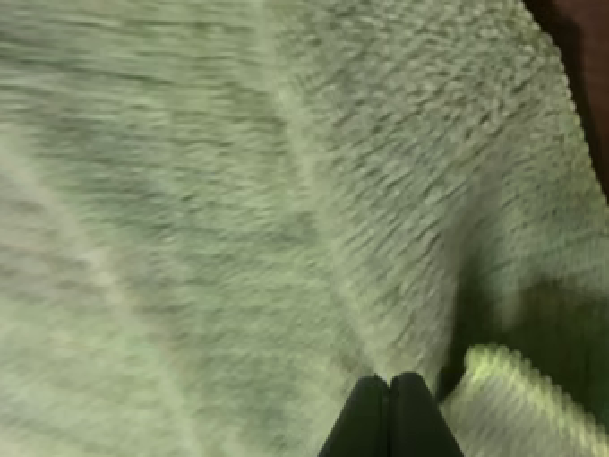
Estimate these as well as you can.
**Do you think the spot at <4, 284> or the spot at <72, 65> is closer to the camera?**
The spot at <72, 65>

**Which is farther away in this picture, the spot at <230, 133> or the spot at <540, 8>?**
The spot at <230, 133>

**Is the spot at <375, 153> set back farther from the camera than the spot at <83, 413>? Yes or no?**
No

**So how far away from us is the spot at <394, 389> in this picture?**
Around 8.8 cm

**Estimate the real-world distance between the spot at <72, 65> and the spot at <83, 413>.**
Around 11.2 cm

